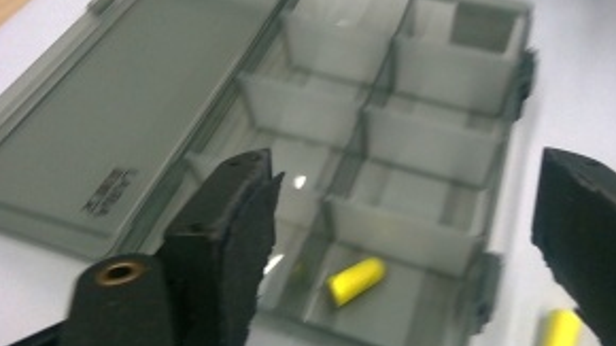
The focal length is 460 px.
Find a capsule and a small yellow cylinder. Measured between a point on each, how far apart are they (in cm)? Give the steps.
Capsule: at (563, 321), depth ≈ 18.6 cm
Small yellow cylinder: at (351, 283), depth ≈ 19.3 cm
Offset in the image plane ≈ 8.8 cm
Depth offset = 19.3 − 18.6 = 0.7 cm
Total distance = √(offset in the image plane² + depth offset²) = √(8.8² + 0.7²) = 8.8 cm
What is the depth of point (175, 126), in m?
0.253
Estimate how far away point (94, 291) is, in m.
0.062
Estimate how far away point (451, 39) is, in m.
0.281
